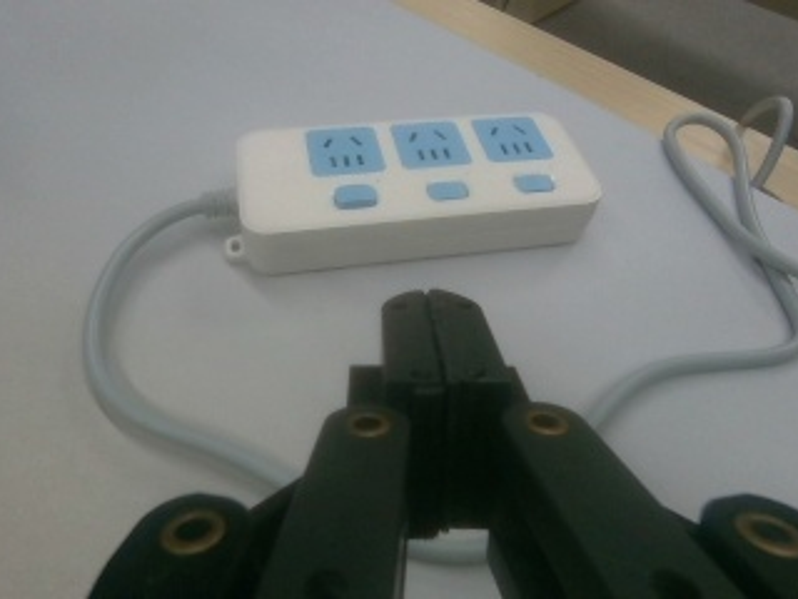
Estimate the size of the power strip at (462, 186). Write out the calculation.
Physical size ≈ 16.4 cm
Edges: (239, 204), (592, 177)
Size in the image = √((592 − 239)² + (204 − 177)²) = 354 px
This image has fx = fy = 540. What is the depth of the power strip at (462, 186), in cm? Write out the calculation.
Depth = focal length × physical size / size in the image = 540 × 16.4 / 354 = 25.0 cm
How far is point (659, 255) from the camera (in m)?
0.269
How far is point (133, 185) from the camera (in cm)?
27.8
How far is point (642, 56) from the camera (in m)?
1.616
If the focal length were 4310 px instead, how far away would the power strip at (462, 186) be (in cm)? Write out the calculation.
Depth = focal length × physical size / size in the image = 4310 × 16.4 / 354 = 199.7 cm
